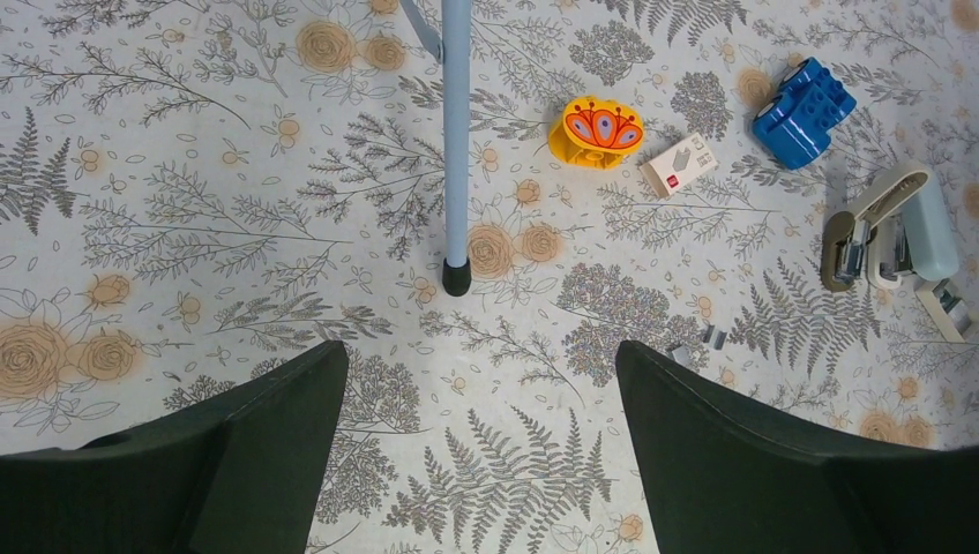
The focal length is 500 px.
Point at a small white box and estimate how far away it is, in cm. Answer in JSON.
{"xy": [680, 165], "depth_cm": 38.3}
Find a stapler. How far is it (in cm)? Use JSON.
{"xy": [912, 231], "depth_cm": 40.0}
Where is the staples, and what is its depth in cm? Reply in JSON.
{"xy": [714, 335], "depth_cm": 38.9}
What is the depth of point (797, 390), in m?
0.40
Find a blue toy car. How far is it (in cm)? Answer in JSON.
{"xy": [805, 112], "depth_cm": 39.2}
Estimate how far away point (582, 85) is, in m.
0.39
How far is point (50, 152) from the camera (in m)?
0.30
